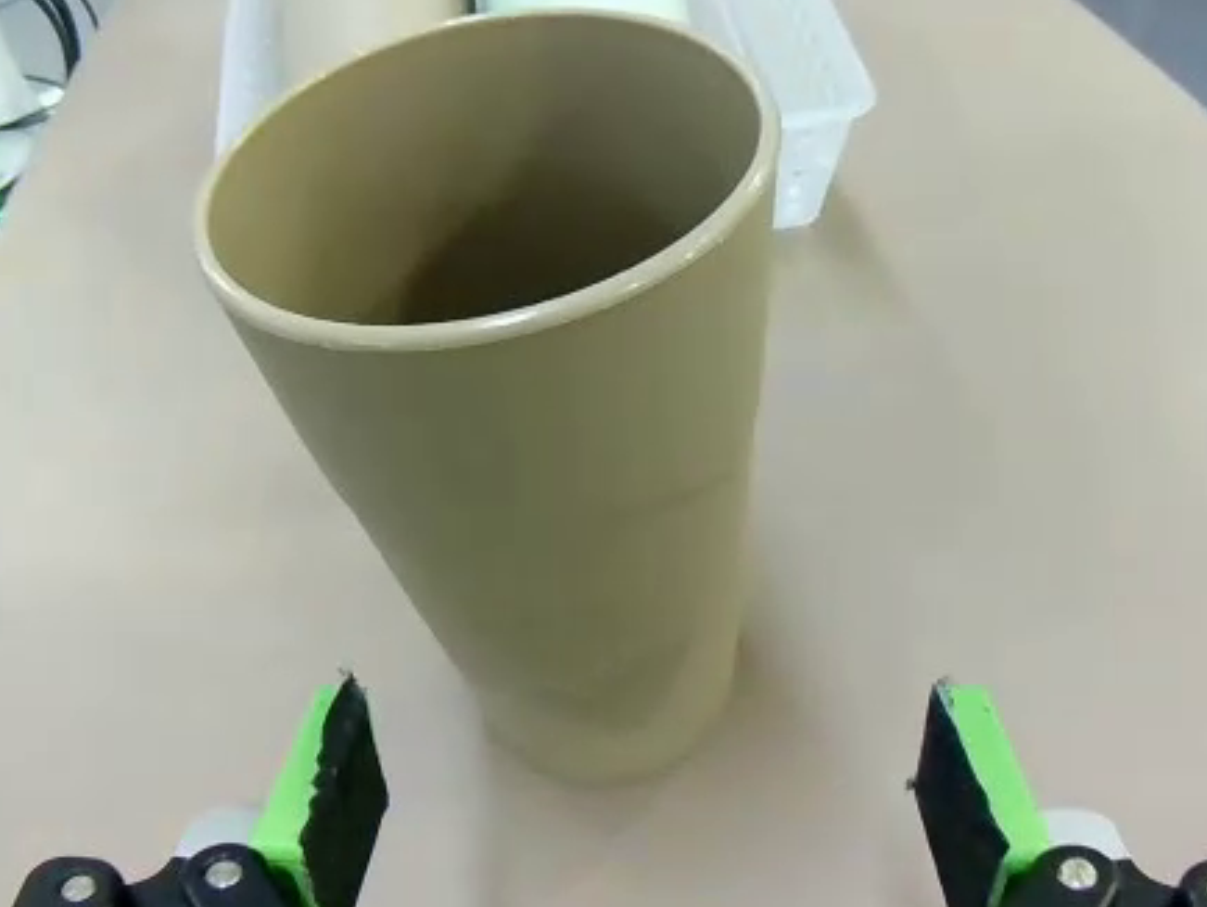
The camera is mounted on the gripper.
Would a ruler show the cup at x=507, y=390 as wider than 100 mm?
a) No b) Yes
a)
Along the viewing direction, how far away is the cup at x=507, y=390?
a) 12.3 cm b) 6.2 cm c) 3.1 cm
a)
